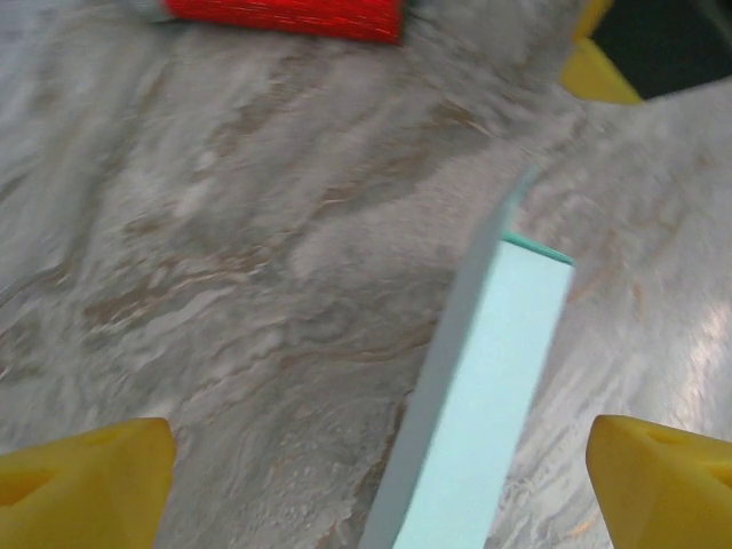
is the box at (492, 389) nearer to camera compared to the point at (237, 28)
yes

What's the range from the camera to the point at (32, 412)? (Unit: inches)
12.2 in

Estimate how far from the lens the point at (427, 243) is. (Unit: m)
0.302 m

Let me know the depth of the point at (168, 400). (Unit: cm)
30.0 cm

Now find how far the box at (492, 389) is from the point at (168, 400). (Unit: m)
0.227 m

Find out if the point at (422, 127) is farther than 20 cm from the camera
yes

